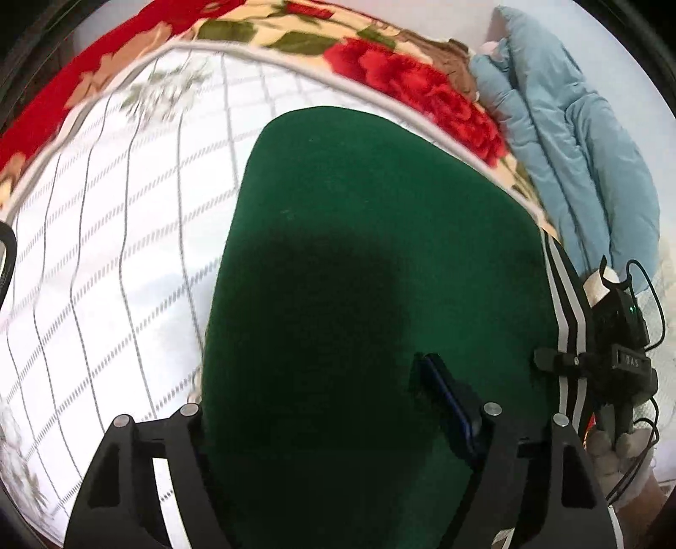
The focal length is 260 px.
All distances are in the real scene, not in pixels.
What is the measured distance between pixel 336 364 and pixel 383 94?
1.339 feet

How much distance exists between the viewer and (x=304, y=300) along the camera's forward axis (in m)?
0.103

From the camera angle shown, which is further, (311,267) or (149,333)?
(149,333)

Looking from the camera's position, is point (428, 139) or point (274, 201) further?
point (428, 139)

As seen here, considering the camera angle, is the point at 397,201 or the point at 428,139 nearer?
the point at 397,201

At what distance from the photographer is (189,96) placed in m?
0.195

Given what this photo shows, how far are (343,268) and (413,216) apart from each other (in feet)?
0.191

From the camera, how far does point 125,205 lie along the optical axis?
0.150 metres

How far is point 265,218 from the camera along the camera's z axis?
0.363ft

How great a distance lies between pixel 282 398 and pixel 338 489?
0.045 metres

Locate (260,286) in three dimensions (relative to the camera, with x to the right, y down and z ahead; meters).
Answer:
(-0.031, 0.000, 0.099)

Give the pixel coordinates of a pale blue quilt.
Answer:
[579,139]

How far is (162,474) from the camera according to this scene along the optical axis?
0.374 feet

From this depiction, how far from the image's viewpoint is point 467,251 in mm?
154

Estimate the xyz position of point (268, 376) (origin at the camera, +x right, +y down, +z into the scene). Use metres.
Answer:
(-0.026, 0.033, 0.089)

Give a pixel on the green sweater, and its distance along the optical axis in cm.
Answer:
(359,270), 11.6 cm

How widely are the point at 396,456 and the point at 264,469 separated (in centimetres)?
5.5

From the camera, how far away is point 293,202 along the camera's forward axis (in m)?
0.116

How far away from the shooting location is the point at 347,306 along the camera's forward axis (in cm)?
10.9

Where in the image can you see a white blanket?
(106,262)
